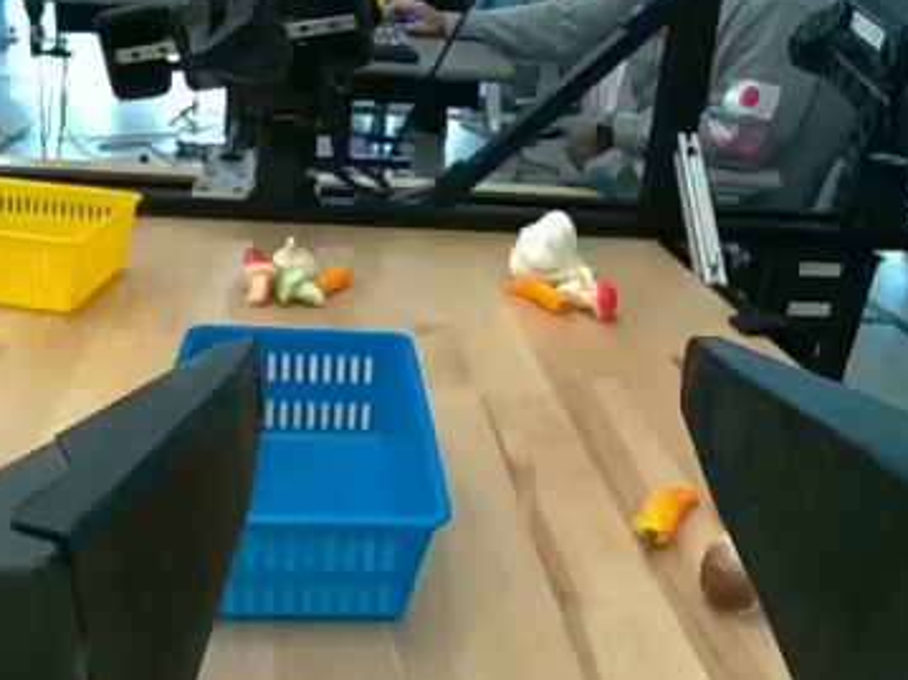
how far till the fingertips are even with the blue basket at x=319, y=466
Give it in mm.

246 mm ahead.

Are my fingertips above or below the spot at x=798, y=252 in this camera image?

The fingertips appear below the spot at x=798, y=252 in the camera image.

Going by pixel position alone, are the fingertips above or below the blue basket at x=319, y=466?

In the shot, the fingertips are above the blue basket at x=319, y=466.

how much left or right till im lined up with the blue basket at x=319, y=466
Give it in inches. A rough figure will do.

For the blue basket at x=319, y=466: 2 in to the left.

